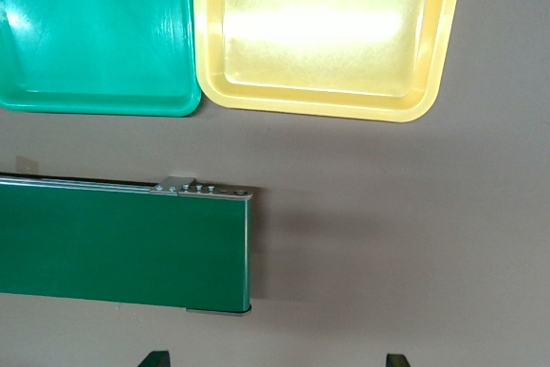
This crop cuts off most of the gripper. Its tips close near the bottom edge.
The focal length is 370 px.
1. In this wrist-cam shot, is the yellow tray at (358, 59) right of the fingers?
A: No
B: Yes
B: Yes
2. Report the distance the yellow tray at (358, 59) lies ahead of the fingertips along the gripper's heading.
A: 0.274 meters
B: 0.532 meters
A: 0.274 meters
